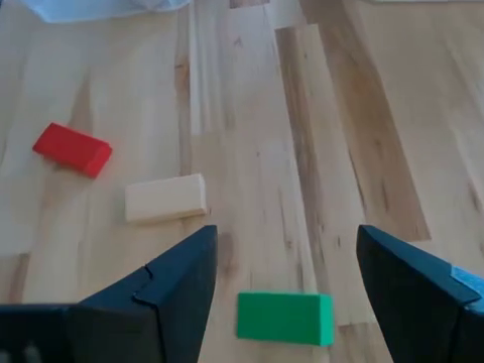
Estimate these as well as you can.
Input: Hey, how wide's the green block at (283, 318) in millimetres? Leave out the unit.
Output: 30
Input: Hey, how wide's the plain wood block at (165, 198) in millimetres? Leave out the unit.
Output: 33
Input: Hey, how wide's the red block at (73, 149) in millimetres? Leave out the unit.
Output: 33
Input: What's your best estimate of how long the red block at (73, 149) is in millimetres? Leave out the unit.
Output: 66
Input: Along whichever side is longest, how long is the green block at (283, 318) in millimetres? Leave out the unit.
Output: 65
Input: If I'm looking through this camera, how far away is the red block at (73, 149) in millimetres? Leave out the unit.
Output: 279
Input: Pick the farther one: the plain wood block at (165, 198) or the green block at (283, 318).
Output: plain wood block
Input: The plain wood block at (165, 198) — real length in millimetres? Leave out the unit.
Output: 63
